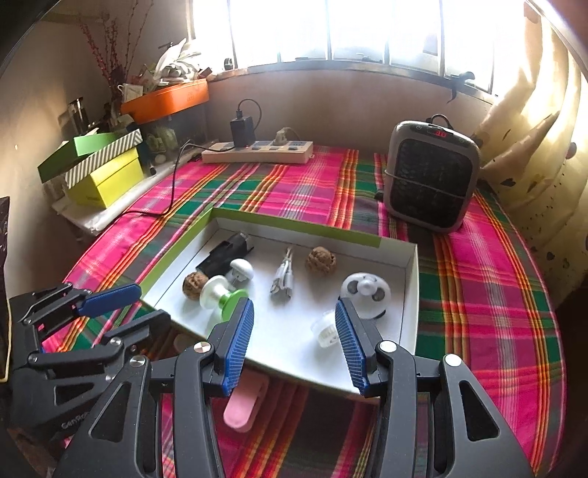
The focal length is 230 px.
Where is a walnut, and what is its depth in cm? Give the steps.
Position in the image: (321, 261)
Edge pixels: (308, 256), (335, 265)
Span in the image = sqrt((335 - 308)^2 + (265 - 256)^2) = 28 px
Physical span ≈ 2.7 cm
Depth = focal length * physical span / span in the image = 230 * 2.7 / 28 = 22.2 cm
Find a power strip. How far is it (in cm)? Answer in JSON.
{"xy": [262, 152], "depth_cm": 43.6}
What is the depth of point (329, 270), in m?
0.207
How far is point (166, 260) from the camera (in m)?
0.212
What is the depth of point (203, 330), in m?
0.185
